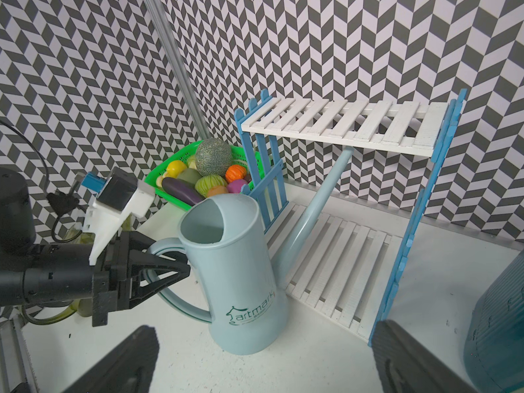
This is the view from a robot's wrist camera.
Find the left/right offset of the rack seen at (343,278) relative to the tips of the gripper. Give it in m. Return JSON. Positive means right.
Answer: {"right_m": 0.193}
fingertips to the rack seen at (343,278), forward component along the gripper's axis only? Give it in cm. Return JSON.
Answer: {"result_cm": 26.0}
